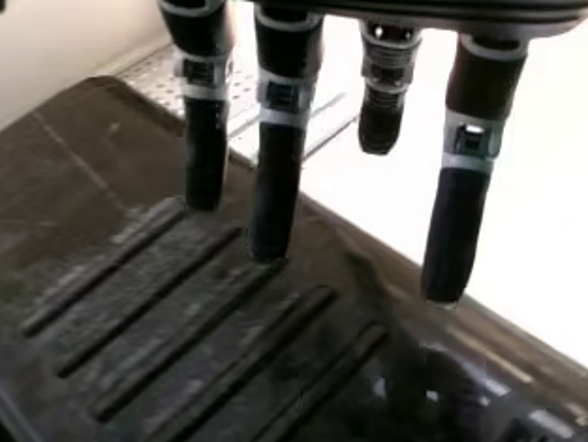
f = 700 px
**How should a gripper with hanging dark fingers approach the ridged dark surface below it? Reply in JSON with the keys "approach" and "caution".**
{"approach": "lower slowly from above with the fingers kept clear of the ridges", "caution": "avoid pressing or dragging the fingertips across the raised ridges"}

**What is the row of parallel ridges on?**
The dark surface

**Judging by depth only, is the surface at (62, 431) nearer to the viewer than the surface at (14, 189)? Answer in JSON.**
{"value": true}

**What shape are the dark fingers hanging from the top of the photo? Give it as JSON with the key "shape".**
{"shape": "long and narrow with rounded ends"}

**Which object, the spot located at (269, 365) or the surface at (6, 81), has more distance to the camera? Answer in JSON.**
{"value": "surface at (6, 81)"}

